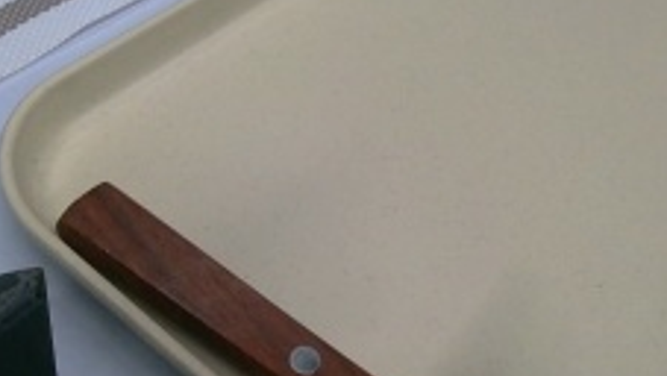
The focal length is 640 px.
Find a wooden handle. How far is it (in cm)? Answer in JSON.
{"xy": [145, 257], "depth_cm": 13.5}
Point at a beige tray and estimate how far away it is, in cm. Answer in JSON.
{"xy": [565, 101], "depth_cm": 19.6}
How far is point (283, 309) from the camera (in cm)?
14.5
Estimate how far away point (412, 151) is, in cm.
17.7
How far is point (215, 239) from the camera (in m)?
0.152
